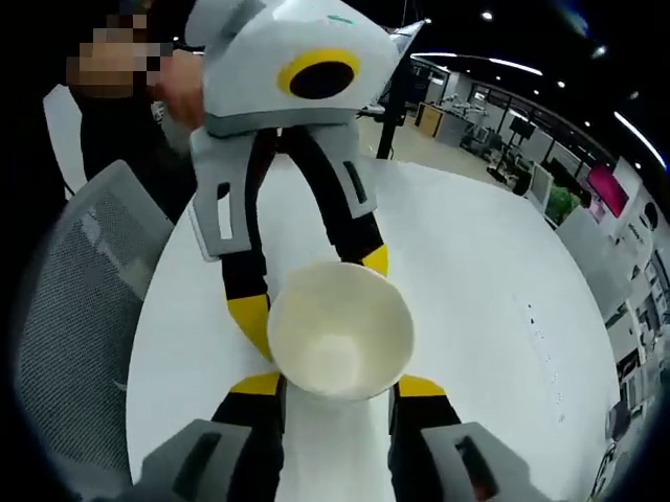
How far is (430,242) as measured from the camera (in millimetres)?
344

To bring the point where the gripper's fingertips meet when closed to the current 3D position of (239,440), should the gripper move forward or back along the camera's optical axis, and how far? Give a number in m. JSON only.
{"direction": "back", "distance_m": 0.082}

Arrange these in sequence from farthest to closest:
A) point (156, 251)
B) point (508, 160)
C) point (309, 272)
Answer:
point (508, 160)
point (156, 251)
point (309, 272)

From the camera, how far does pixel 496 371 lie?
8.18 inches

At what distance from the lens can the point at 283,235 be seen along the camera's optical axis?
0.31 m

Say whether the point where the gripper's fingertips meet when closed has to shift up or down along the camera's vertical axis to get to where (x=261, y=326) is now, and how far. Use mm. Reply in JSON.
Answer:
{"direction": "up", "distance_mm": 23}

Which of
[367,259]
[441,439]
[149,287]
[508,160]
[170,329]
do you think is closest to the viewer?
[441,439]

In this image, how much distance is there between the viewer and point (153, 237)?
257 mm

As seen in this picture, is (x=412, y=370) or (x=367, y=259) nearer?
(x=367, y=259)

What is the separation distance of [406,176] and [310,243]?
1.148 feet

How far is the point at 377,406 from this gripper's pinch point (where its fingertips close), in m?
0.10

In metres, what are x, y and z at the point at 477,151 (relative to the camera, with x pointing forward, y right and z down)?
(3.509, 3.063, -2.525)

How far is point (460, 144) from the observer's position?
3.62m

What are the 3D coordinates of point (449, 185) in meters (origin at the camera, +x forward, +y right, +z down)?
(0.522, 0.316, -0.229)

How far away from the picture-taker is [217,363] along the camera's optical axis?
183 mm

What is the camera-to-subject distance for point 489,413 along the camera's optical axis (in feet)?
0.56

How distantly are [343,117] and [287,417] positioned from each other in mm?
236

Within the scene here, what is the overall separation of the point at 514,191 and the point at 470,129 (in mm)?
1912

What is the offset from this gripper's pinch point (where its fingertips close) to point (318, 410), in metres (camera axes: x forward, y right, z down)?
(0.044, -0.027, 0.076)

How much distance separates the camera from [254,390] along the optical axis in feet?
0.27

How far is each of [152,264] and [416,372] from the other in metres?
0.39

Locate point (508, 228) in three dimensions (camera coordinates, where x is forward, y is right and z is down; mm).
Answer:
(446, 459, -105)

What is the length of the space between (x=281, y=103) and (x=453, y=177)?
2.217 feet

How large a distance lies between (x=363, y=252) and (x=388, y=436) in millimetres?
175

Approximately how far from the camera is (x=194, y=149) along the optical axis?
0.270 feet

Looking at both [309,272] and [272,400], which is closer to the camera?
[272,400]

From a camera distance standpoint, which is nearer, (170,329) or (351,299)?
(351,299)
